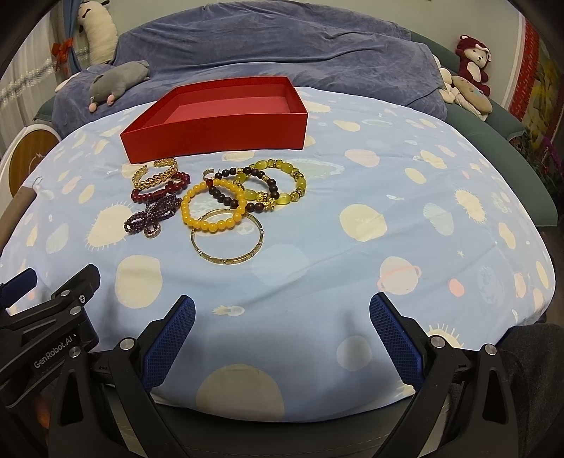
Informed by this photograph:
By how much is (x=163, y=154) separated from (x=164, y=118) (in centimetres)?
15.7

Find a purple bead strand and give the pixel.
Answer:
(152, 217)

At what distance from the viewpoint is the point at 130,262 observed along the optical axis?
153 mm

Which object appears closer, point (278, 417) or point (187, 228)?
point (278, 417)

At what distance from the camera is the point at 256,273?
0.509 ft

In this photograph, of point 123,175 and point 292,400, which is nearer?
point 292,400

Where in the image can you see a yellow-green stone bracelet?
(282, 185)

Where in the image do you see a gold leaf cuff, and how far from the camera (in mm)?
(154, 174), 225 mm

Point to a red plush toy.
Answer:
[472, 61]

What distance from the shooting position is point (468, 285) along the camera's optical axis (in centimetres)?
14.9

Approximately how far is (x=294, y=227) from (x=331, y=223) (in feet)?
0.11

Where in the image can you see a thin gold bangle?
(227, 240)

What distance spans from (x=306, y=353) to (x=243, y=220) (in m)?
0.12

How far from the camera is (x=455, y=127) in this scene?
0.78 meters

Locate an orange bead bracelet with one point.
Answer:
[213,206]

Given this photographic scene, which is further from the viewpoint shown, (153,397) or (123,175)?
(123,175)

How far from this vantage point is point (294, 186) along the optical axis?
8.47 inches

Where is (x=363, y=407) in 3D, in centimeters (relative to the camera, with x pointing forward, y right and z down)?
(9.8, 5.0, 10.6)

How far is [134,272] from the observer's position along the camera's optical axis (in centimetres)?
14.8

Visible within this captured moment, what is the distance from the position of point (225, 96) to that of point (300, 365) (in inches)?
18.81

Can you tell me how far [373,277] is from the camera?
6.10 inches

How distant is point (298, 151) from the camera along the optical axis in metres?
0.26

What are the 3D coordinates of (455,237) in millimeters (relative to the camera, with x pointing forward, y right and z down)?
(184, 188, 1)
